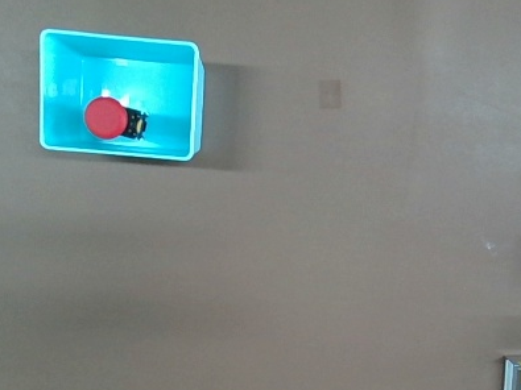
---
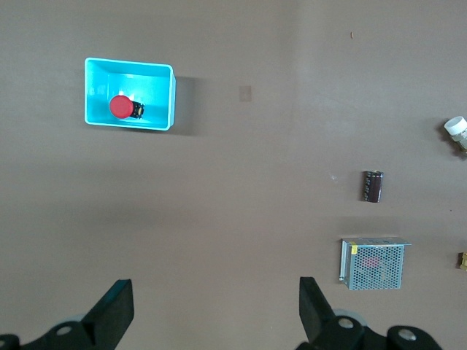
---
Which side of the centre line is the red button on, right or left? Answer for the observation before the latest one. Left.
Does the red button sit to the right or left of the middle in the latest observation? Left.
